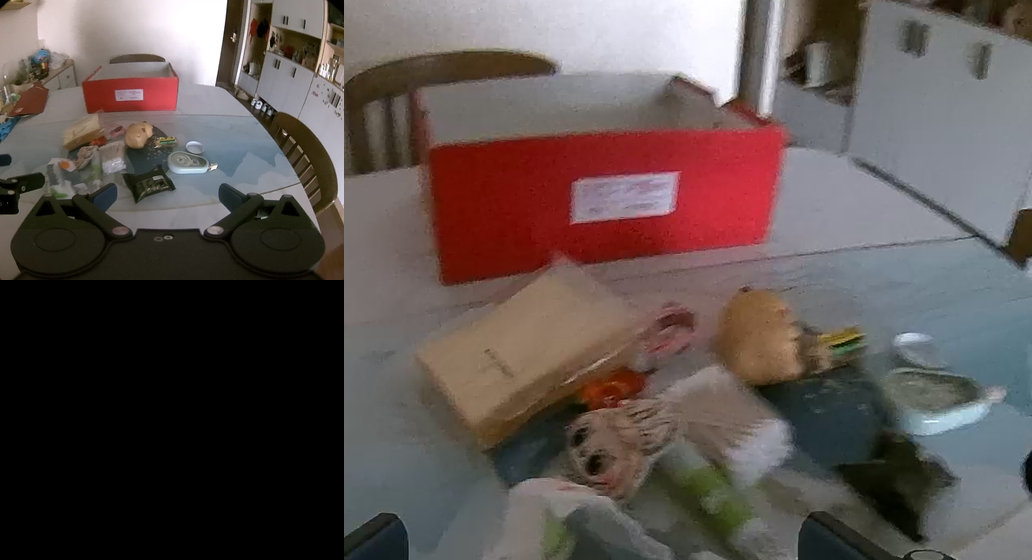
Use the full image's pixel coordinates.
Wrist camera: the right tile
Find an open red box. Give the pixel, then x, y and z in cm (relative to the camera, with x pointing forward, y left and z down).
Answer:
(602, 202), at (45.0, 6.2, -5.9)

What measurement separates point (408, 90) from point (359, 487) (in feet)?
3.599

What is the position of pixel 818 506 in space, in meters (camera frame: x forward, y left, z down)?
(0.290, -0.069, 0.113)

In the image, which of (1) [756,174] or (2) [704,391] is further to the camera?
(1) [756,174]

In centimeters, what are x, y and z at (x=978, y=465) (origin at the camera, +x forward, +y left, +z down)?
(33.0, -18.2, 10.5)

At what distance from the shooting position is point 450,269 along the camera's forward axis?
16.64 inches

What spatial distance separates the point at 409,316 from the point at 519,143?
143mm

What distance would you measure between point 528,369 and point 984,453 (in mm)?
282

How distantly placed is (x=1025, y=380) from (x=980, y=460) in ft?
0.394

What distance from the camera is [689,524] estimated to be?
0.891 feet

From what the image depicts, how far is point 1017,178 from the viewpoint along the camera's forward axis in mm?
2057

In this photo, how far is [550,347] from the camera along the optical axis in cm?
31.7

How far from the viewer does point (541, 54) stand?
128.0cm

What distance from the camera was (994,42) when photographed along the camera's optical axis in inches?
79.45

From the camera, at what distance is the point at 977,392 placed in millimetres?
369

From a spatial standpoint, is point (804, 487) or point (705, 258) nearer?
point (804, 487)

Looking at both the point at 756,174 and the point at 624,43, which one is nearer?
the point at 756,174

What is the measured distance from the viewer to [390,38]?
3.591 feet

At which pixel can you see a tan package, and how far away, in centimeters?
[520, 350], 31.5 centimeters
